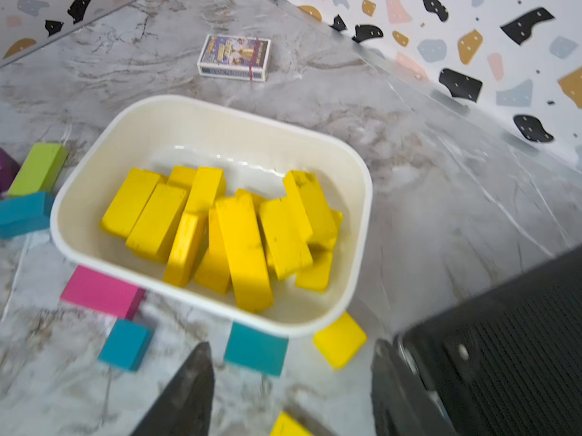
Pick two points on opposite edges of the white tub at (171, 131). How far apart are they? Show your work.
Physical size ≈ 16.5 cm
Edges: (184, 302), (252, 114)
Size in the image = sqrt((252 - 184)^2 + (302 - 114)^2) = 200 px
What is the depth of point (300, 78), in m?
0.42
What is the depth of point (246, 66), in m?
0.40
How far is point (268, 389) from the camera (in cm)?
24.9
